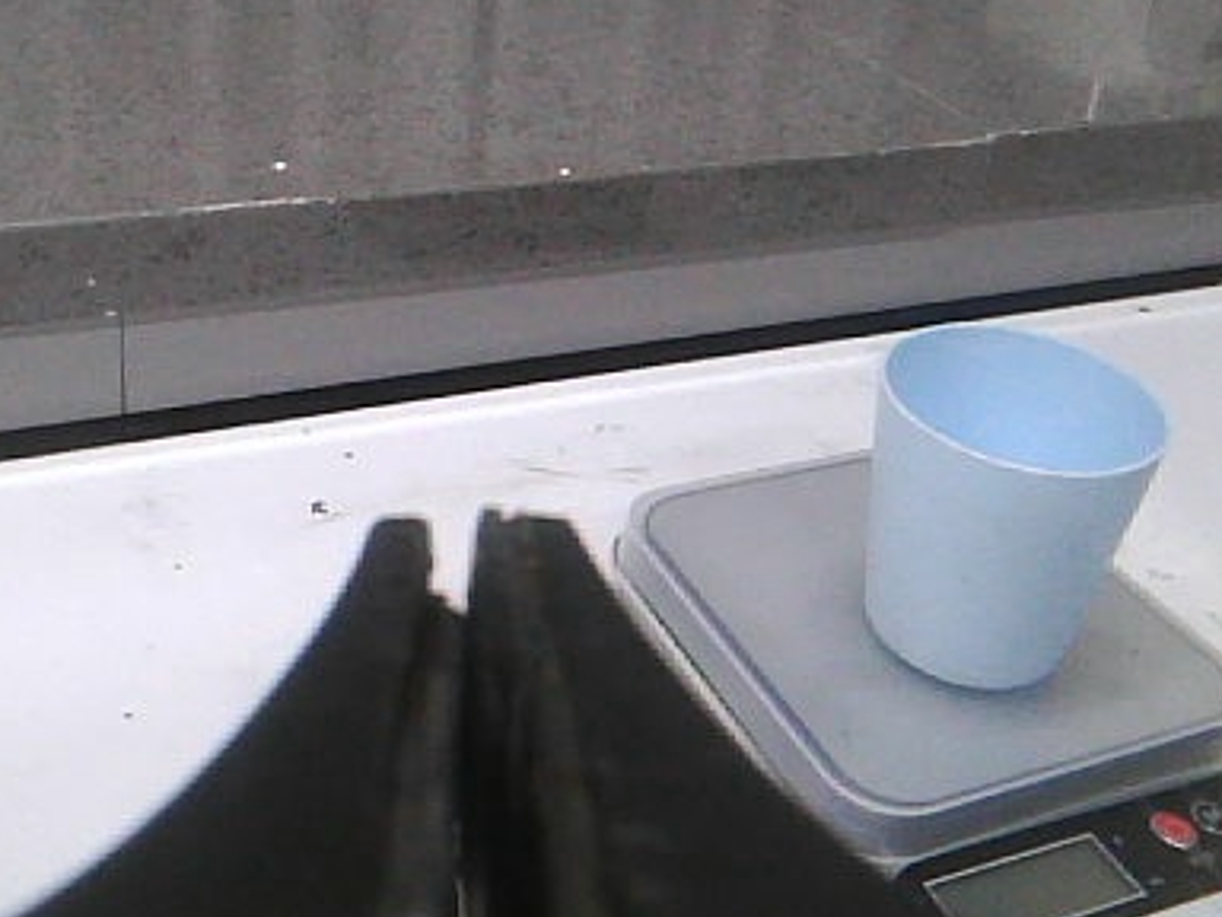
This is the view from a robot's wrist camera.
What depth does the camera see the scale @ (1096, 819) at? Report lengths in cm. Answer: Estimated at 42.2 centimeters.
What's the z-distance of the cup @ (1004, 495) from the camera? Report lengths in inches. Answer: 15.7 inches, roughly.
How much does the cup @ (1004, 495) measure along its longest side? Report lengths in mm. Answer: Around 101 millimeters, longest side.
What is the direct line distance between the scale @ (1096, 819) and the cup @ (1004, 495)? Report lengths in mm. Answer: My estimate is 99 millimeters.
